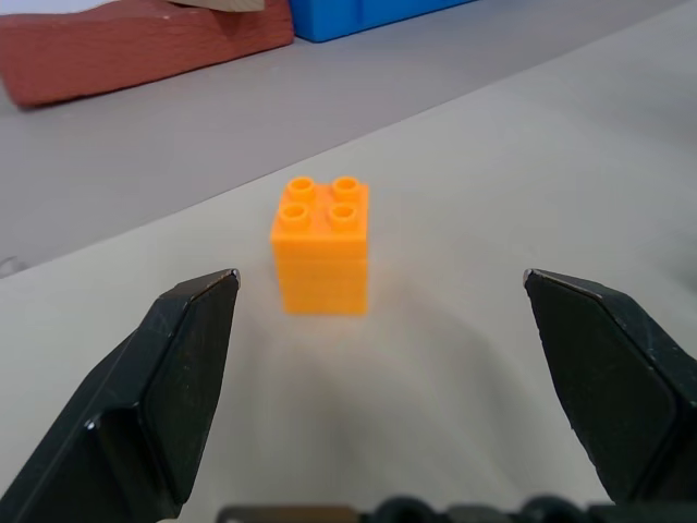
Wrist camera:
Seen from the camera, the yellow-orange cube at [321, 245] lies at a depth of fourteen centimetres.
The camera is separated from point [203, 425] by eight centimetres.
The depth of point [381, 488] is eleven centimetres.
Seen from the camera, point [668, 286] lies further off than point [623, 315] by about nine centimetres.
The range from the camera to point [347, 439] is twelve centimetres.
